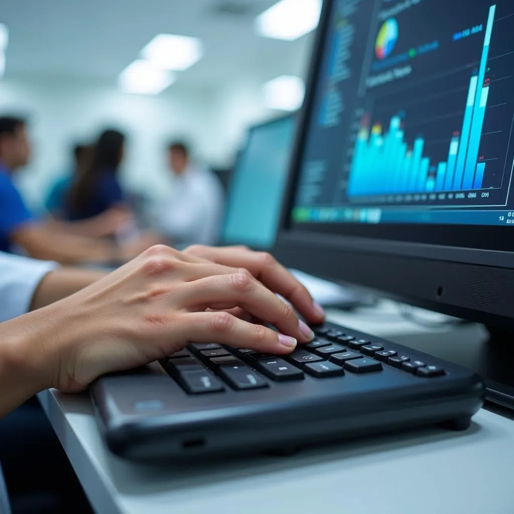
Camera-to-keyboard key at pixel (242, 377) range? 37.7 cm
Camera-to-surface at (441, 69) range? 49.7 cm
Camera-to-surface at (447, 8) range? 50.1 cm
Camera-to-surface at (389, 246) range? 52.7 cm
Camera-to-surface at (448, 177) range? 47.9 cm
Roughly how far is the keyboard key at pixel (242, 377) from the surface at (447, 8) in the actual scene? 28.0 cm
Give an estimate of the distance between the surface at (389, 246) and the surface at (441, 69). 11.9 cm
